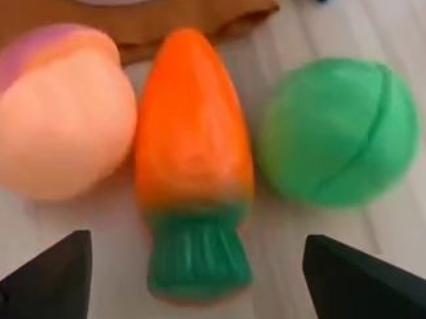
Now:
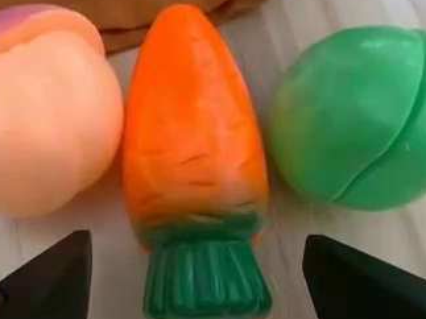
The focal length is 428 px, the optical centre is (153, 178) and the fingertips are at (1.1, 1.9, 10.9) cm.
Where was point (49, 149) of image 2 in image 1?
[79, 146]
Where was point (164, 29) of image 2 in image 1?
[173, 49]
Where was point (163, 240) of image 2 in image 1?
[166, 223]
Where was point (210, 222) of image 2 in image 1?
[205, 209]
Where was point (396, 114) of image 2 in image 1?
[359, 130]
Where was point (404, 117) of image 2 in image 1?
[365, 133]
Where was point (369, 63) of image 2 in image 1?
[339, 88]
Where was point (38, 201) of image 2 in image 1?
[67, 187]
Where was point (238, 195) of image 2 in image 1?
[229, 189]
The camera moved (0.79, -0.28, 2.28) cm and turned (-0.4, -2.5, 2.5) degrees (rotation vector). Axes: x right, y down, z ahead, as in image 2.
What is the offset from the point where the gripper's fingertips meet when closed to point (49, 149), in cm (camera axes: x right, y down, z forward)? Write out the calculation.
Same point in image 1: (79, 146)
Lens distortion: small
Corrected for the turn = (79, 146) rotated by (0.4, 2.5, -2.5) degrees = (97, 146)
Parallax in x = 97 - 49 = 48 px
Pixels from centre = 97 - 153 = -56 px
Depth = (focal length · move right - pixels from centre · move ahead) / parallax = (428 · 0.79 - (-56) · 2.28) / 48 = (338.12 - (-127.68)) / 48 = 465.8 / 48 = 9.7 cm
Right of the camera = (x - centre x) · depth / focal length = (49 - 153) · 9.7 / 428 = -2.4 cm
Down from the camera = (y - centre y) · depth / focal length = (149 - 178) · 9.7 / 428 = -0.7 cm
Offset = (right, down, depth) - fingertips = (-2.4, -0.7, 9.7) - (1.1, 1.9, 10.9) = (-3.5, -2.6, -1.2) cm
If I closed now, would that point be between the fingertips? no
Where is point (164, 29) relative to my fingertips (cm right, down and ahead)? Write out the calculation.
Same point in image 1: (173, 49)
Lens distortion: small
Corrected for the turn = (173, 49) rotated by (0.4, 2.5, -2.5) degrees = (186, 44)
Parallax in x = 186 - 164 = 22 px
Pixels from centre = 186 - 153 = 33 px
Depth = (focal length · move right - pixels from centre · move ahead) / parallax = (428 · 0.79 - 33 · 2.28) / 22 = (338.12 - 75.24) / 22 = 262.88 / 22 = 11.9 cm
Right of the camera = (x - centre x) · depth / focal length = (164 - 153) · 11.9 / 428 = 0.3 cm
Down from the camera = (y - centre y) · depth / focal length = (29 - 178) · 11.9 / 428 = -4.1 cm
Offset = (right, down, depth) - fingertips = (0.3, -4.1, 11.9) - (1.1, 1.9, 10.9) = (-0.8, -6.0, 1.0) cm
If I closed now, would that point be between the fingertips? no
